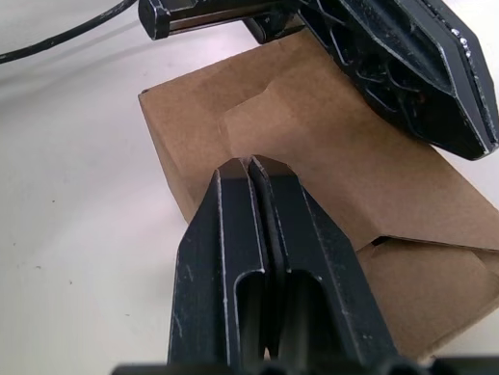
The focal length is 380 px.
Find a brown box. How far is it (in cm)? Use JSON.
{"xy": [444, 264], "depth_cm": 9.2}
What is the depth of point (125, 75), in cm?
23.3
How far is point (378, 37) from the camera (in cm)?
10.1
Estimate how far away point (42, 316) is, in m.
0.16
